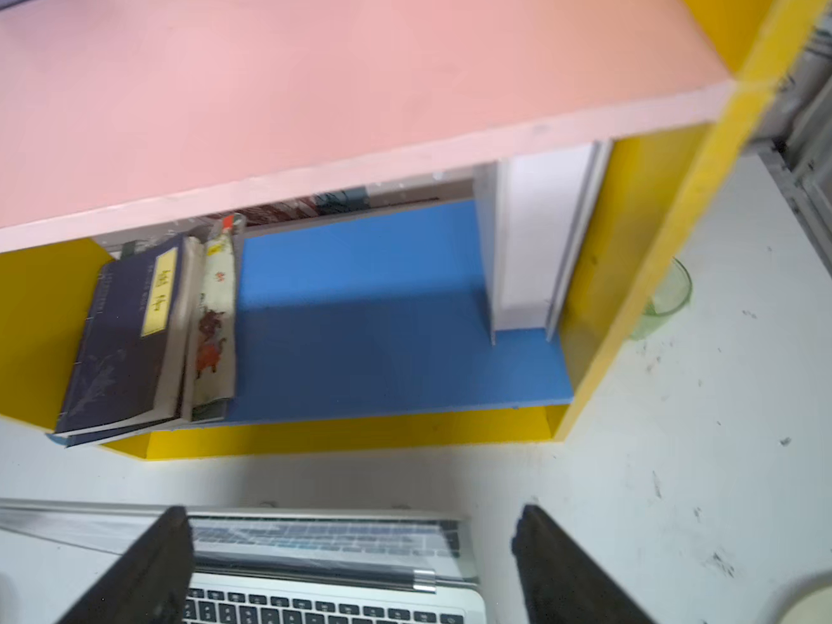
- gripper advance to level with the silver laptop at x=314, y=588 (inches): 5
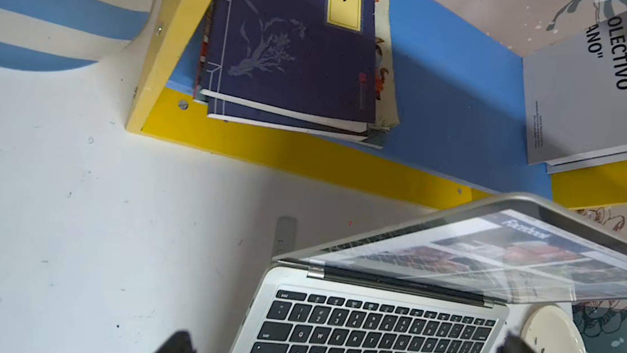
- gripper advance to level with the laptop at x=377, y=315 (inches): 7
